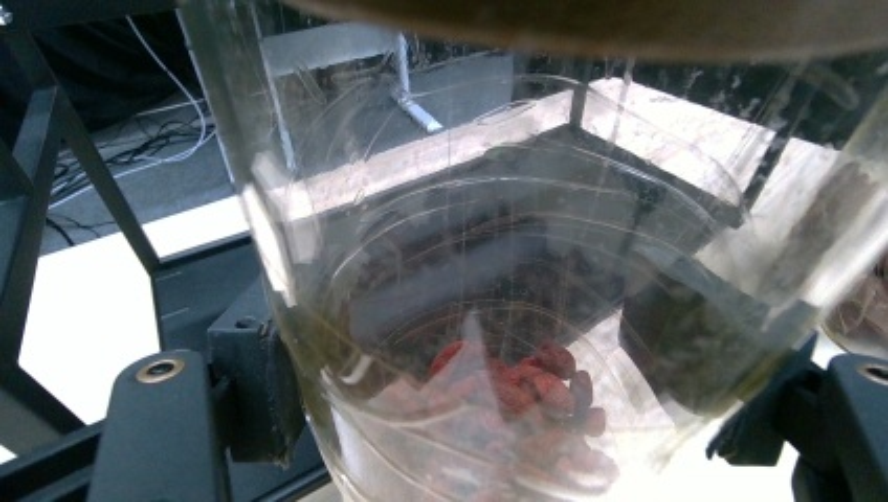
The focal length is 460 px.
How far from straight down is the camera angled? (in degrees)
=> Approx. 51 degrees
